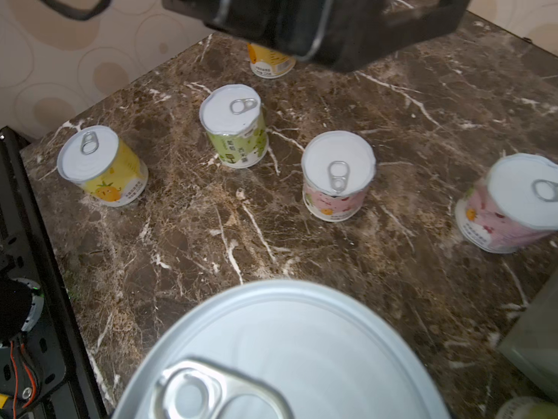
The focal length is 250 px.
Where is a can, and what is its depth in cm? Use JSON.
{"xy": [99, 163], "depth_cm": 29.6}
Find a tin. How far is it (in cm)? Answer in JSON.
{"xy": [230, 112], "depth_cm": 30.2}
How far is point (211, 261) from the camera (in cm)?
30.0
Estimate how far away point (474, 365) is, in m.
0.236
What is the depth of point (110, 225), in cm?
33.2
